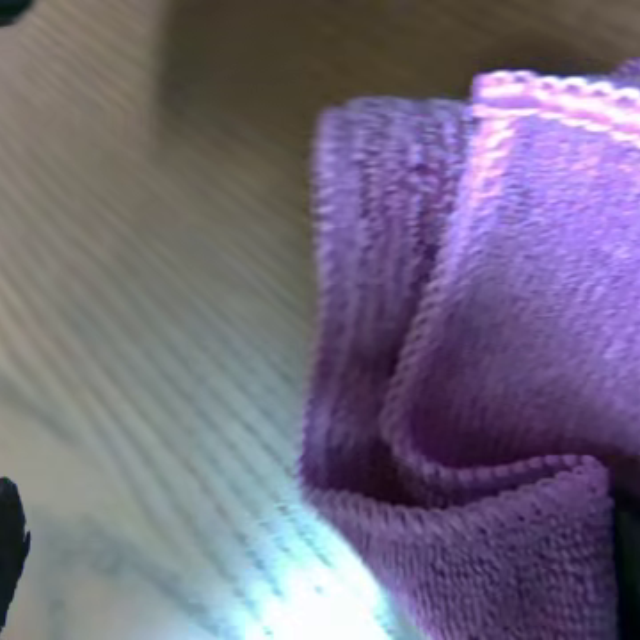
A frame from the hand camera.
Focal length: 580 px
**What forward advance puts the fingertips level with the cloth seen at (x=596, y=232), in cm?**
2 cm

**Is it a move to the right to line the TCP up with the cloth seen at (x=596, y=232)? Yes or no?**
yes

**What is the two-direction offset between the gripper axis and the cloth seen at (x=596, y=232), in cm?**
5 cm to the right / 4 cm up

